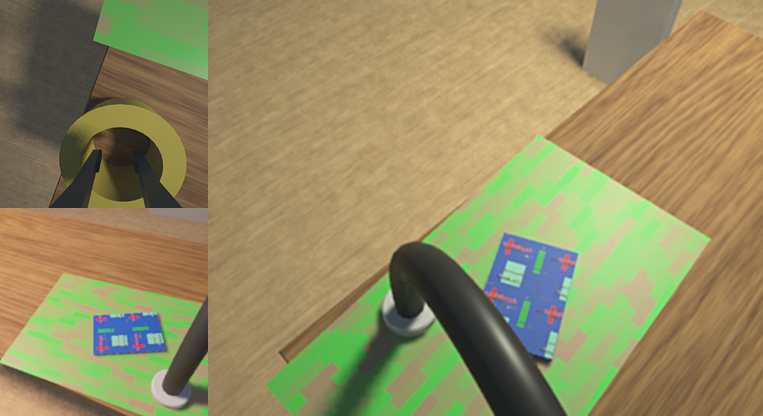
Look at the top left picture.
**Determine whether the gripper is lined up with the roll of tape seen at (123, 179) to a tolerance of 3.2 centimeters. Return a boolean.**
False

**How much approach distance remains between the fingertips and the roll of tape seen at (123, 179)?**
About 1.8 centimeters along the axis.

